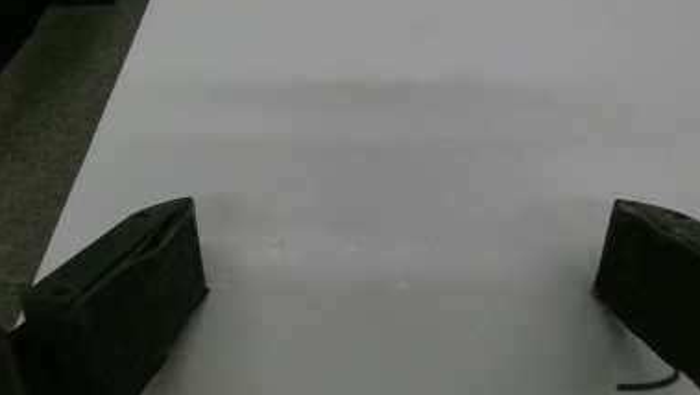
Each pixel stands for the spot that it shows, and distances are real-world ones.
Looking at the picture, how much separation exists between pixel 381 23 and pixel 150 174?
0.09 metres

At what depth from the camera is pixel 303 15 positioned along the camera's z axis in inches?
5.51

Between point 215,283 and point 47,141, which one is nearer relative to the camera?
point 215,283

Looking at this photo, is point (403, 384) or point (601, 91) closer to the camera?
point (403, 384)

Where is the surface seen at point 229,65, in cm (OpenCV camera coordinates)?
(-3.9, -4.3, 13.3)

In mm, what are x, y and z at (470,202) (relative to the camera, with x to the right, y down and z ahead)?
(32, 1, 107)

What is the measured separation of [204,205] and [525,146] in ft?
0.29

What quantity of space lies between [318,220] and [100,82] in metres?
0.78

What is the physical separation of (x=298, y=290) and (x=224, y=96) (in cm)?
6.7

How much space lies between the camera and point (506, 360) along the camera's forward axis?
0.293 ft

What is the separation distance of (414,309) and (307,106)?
0.07 m

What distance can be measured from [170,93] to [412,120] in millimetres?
77

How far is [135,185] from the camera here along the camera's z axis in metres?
0.10

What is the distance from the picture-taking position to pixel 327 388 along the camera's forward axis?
0.09 m

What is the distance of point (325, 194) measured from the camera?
0.11 metres

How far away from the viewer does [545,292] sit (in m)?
0.10

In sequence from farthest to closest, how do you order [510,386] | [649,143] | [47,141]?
[47,141] > [649,143] > [510,386]

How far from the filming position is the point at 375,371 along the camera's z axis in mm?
90

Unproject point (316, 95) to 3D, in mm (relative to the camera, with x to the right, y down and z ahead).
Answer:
(-10, -32, 125)

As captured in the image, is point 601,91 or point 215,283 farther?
point 601,91

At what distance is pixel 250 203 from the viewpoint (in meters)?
0.11

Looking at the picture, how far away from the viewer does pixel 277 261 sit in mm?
103

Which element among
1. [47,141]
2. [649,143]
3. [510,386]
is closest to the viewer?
[510,386]
